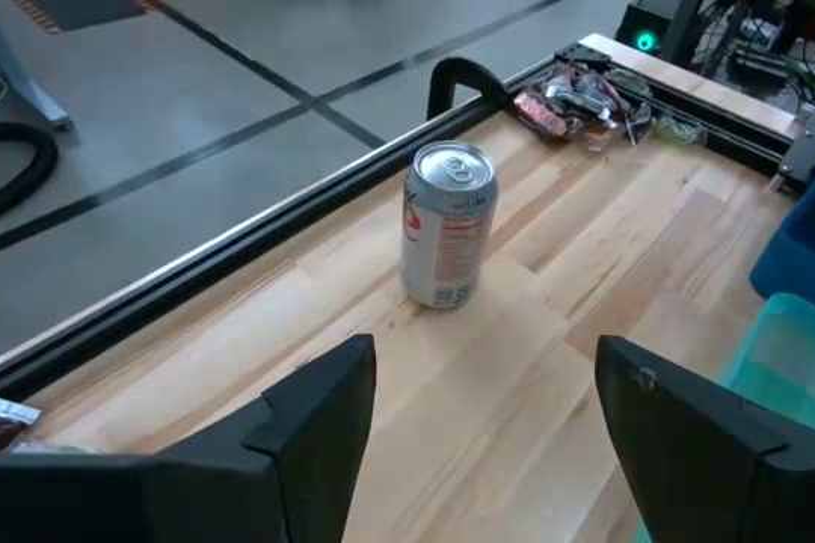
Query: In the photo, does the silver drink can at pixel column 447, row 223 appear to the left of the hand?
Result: Yes.
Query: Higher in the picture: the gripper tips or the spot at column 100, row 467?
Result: The gripper tips.
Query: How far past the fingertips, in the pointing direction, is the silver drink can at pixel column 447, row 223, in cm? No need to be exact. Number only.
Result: 22
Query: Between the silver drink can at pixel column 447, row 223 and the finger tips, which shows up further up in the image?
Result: The silver drink can at pixel column 447, row 223.
